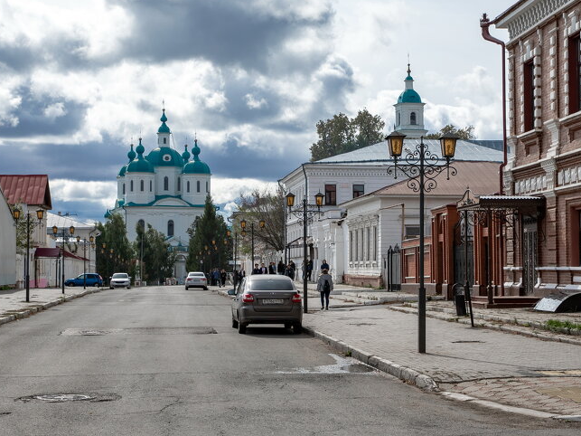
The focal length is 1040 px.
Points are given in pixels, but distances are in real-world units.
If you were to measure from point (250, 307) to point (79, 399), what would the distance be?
12.5 metres

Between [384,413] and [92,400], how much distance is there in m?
3.47

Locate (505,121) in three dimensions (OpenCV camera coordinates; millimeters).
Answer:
(6813, -3050, 33108)

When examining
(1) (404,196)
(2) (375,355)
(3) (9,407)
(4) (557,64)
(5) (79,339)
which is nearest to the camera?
(3) (9,407)

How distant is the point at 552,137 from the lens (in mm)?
29622

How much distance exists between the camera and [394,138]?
19.8 metres

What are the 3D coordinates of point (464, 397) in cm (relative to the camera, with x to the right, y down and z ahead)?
(207, 213, 1246)

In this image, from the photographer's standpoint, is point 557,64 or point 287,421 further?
point 557,64

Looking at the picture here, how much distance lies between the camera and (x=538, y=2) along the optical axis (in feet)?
99.9

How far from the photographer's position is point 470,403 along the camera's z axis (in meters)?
12.1

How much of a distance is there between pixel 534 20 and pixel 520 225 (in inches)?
243

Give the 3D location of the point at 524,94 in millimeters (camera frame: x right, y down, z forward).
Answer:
(7155, -3772, 31945)

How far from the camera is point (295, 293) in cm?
2498

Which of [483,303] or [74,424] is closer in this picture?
[74,424]

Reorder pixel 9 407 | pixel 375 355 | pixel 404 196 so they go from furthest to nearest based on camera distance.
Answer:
pixel 404 196
pixel 375 355
pixel 9 407

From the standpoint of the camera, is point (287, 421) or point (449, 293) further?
point (449, 293)

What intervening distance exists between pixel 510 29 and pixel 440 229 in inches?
390

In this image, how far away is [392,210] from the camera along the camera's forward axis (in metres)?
60.9

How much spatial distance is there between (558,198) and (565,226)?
2.91 ft

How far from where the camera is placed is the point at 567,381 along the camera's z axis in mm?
13469

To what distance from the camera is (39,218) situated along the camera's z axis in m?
51.0

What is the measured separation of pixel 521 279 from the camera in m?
32.0

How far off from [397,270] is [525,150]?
24091 millimetres
